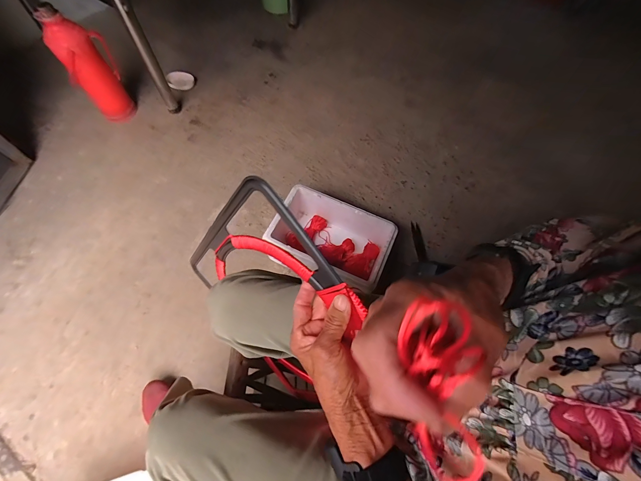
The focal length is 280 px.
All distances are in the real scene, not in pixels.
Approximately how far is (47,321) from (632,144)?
2.326 m

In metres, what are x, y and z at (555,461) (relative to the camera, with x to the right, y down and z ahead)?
(0.134, 0.126, 0.160)

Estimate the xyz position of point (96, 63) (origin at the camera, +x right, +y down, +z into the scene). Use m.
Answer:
(-0.802, -0.633, 1.009)

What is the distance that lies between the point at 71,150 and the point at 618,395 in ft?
5.089

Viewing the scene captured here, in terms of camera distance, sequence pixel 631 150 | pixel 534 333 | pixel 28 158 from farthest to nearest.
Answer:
pixel 631 150, pixel 28 158, pixel 534 333

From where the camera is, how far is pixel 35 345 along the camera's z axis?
30.29 inches

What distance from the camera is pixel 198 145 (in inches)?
44.90

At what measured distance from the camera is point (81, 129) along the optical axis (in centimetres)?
114.8

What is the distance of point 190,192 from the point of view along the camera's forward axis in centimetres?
102.8

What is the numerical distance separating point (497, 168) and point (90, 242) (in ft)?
4.911

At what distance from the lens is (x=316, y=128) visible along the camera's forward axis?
3.914ft

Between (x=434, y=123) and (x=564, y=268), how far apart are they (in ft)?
3.484

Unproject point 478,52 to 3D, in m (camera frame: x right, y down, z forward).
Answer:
(0.751, -0.896, 1.342)

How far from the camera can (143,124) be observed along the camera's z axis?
1.174 meters

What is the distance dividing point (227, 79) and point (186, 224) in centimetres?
83.1

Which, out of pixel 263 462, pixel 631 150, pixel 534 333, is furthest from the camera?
pixel 631 150

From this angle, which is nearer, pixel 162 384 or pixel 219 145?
pixel 162 384

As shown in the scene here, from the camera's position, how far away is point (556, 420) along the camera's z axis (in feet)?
0.547

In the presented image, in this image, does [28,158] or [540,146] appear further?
[540,146]

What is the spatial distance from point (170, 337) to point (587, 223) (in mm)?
903

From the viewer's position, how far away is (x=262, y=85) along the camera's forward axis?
52.70 inches

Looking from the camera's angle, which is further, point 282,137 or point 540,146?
point 540,146

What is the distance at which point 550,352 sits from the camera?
18.6 cm
